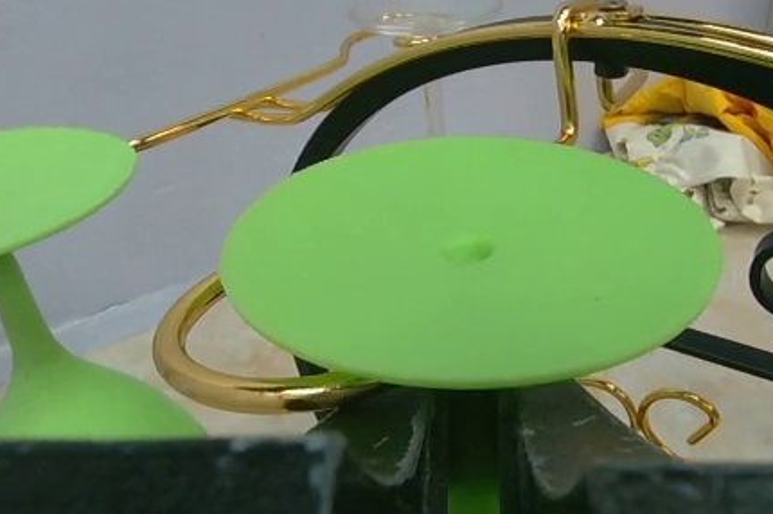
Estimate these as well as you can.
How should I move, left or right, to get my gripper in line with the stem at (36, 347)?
left
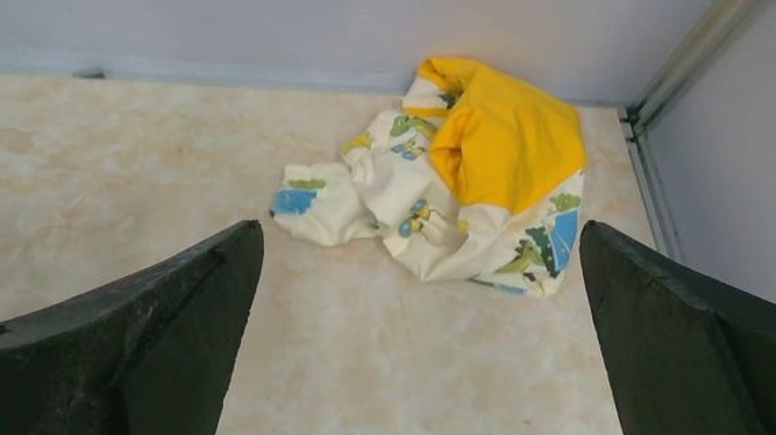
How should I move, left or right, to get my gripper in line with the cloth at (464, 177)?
right
